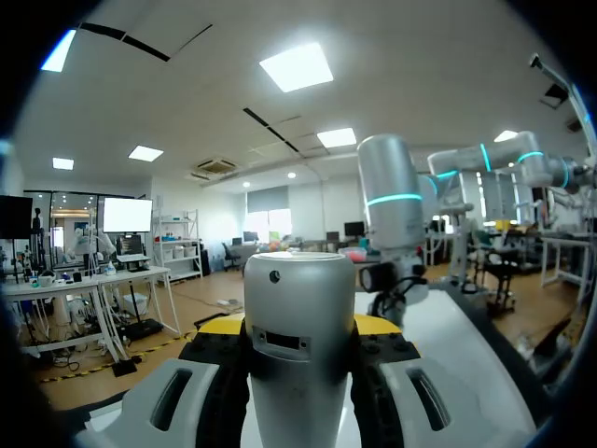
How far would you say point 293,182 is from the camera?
5.677 m

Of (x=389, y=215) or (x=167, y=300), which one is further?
(x=167, y=300)

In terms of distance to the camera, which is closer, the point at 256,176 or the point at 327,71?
the point at 327,71

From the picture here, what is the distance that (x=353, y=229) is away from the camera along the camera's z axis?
4.961 m

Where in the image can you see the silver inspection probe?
[298,289]

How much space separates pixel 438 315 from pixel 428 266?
4.498 meters

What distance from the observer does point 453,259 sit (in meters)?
1.709

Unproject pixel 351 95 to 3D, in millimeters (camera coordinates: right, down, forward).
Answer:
(599, -1688, 1994)

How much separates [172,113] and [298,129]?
194.5 centimetres

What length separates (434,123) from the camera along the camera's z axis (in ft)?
7.699

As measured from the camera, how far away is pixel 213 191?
18.128 feet

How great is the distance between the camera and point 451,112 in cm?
191.8

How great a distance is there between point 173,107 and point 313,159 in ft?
9.749

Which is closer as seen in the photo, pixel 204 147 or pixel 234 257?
pixel 204 147

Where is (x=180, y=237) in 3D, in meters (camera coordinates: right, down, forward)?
(-3.005, 0.160, 4.185)

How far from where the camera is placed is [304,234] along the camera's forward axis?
569.4cm

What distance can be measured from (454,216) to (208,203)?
19.061 feet

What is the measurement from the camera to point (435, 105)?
188.6 centimetres
